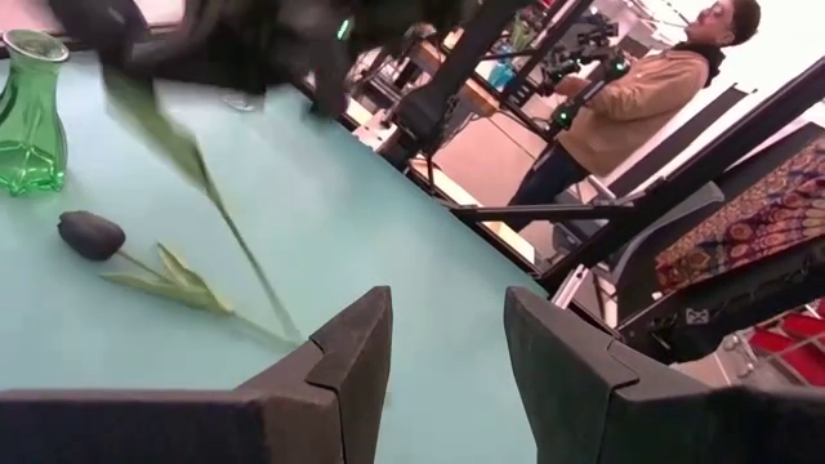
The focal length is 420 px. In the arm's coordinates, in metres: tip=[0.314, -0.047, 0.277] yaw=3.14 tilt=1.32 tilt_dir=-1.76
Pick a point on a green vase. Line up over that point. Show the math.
Green vase: pixel (29, 117)
Spot straight below the gripper: below the image
Error right in the image ≈ -0.228 m
Error up in the image ≈ 0.232 m
Image right, in the arm's axes = (cos(yaw), sin(yaw)) = (cos(3.14), sin(3.14)) = (-1.000, 0.002)
Image up, in the arm's axes = (-sin(yaw), cos(yaw)) = (-0.002, -1.000)
Move = error right × image right + error up × image up = -0.228 × (-1.000, 0.002) + 0.232 × (-0.002, -1.000) = (0.228, -0.232) m
Goal = tip + move = (0.314, -0.047) + (0.228, -0.232) = (0.542, -0.279) m
Length of the move = √(0.228² + (-0.232)²) = 0.325 m
Lined up to begin with (within 0.02 m)? 0.325 ≥ 0.02, so no
